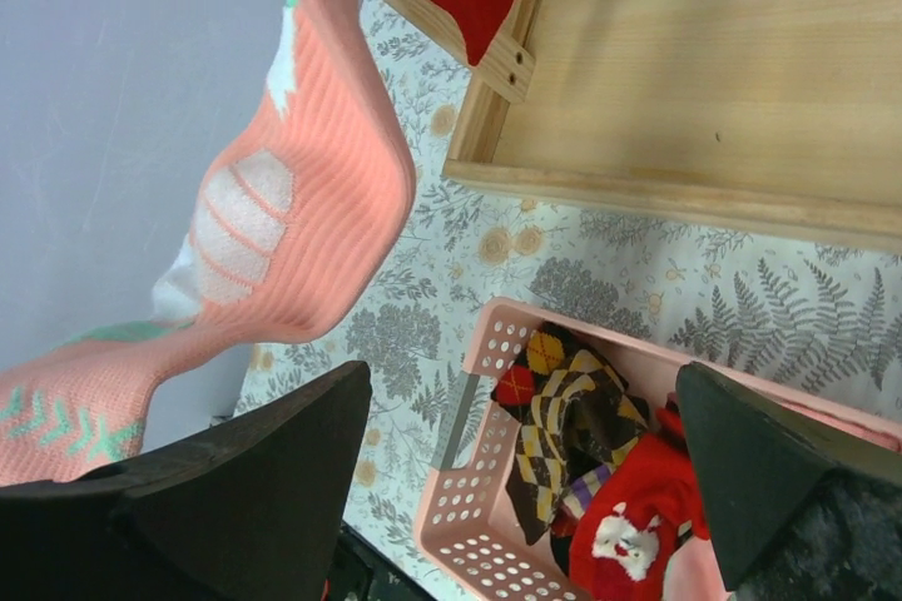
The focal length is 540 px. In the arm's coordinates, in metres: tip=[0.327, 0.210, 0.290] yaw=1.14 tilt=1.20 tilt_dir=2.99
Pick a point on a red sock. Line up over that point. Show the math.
Red sock: pixel (648, 500)
Going straight down, the gripper lands at: (762, 410)
Offset right in the picture ~ -0.065 m
Offset up in the picture ~ -0.058 m
Picture right, in the arm's axes = (cos(yaw), sin(yaw)) = (cos(1.14), sin(1.14)) = (0.418, 0.909)
Picture up, in the arm's axes = (-sin(yaw), cos(yaw)) = (-0.909, 0.418)
Move = offset right * picture right + offset up * picture up = -0.065 * (0.418, 0.909) + (-0.058) * (-0.909, 0.418) = (0.026, -0.083) m
New position = tip + move = (0.327, 0.210) + (0.026, -0.083) = (0.353, 0.127) m
Distance to move = sqrt(0.026**2 + (-0.083)**2) = 0.087 m
Lined up already (within 0.02 m)? 0.087 >= 0.02, so no
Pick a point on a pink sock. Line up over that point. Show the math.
Pink sock: pixel (305, 199)
Going straight down, the gripper lands at: (762, 410)
Offset right in the picture ~ -0.071 m
Offset up in the picture ~ 0.060 m
Picture right, in the arm's axes = (cos(yaw), sin(yaw)) = (cos(1.14), sin(1.14)) = (0.418, 0.909)
Picture up, in the arm's axes = (-sin(yaw), cos(yaw)) = (-0.909, 0.418)
Move = offset right * picture right + offset up * picture up = -0.071 * (0.418, 0.909) + 0.060 * (-0.909, 0.418) = (-0.084, -0.039) m
New position = tip + move = (0.327, 0.210) + (-0.084, -0.039) = (0.243, 0.171) m
Distance to move = sqrt((-0.084)**2 + (-0.039)**2) = 0.093 m
Lined up already (within 0.02 m)? 0.093 >= 0.02, so no
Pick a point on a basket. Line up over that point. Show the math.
Basket: pixel (467, 532)
Going straight down, the gripper lands at: (762, 410)
Offset right in the picture ~ -0.237 m
Offset up in the picture ~ -0.097 m
Picture right, in the arm's axes = (cos(yaw), sin(yaw)) = (cos(1.14), sin(1.14)) = (0.418, 0.909)
Picture up, in the arm's axes = (-sin(yaw), cos(yaw)) = (-0.909, 0.418)
Move = offset right * picture right + offset up * picture up = -0.237 * (0.418, 0.909) + (-0.097) * (-0.909, 0.418) = (-0.011, -0.256) m
New position = tip + move = (0.327, 0.210) + (-0.011, -0.256) = (0.316, -0.046) m
Distance to move = sqrt((-0.011)**2 + (-0.256)**2) = 0.256 m
Lined up already (within 0.02 m)? 0.256 >= 0.02, so no
